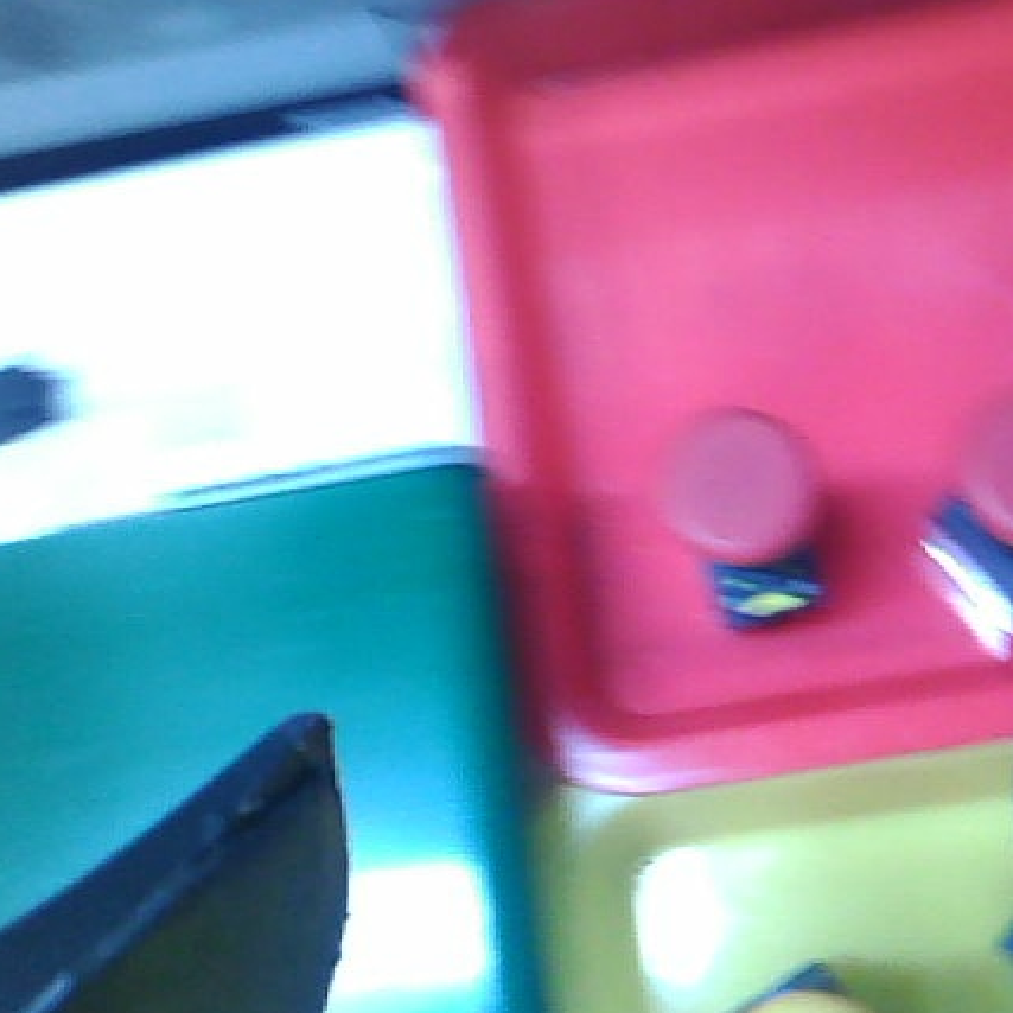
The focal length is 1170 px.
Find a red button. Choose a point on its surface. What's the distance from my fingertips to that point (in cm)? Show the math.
Where the fingertips would meet: pixel (698, 791), depth: about 11.7 cm
Red button: pixel (741, 499), depth: about 27.0 cm
Ahead = object depth - fingertip depth = 27.0 - 11.7 = 15.3 cm
Right of the fingertips: about 1.4 cm
Down from the fingertips: about -2.5 cm
Total distance = sqrt(ahead^2 + right^2 + down^2) = sqrt(15.3^2 + 1.4^2 + (-2.5)^2) = 15.6 cm
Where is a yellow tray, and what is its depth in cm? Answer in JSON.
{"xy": [878, 871], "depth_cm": 31.5}
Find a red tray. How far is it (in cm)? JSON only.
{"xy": [852, 183], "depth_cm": 38.2}
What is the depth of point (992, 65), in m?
0.39
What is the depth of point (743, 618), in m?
0.31
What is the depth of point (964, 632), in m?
0.33
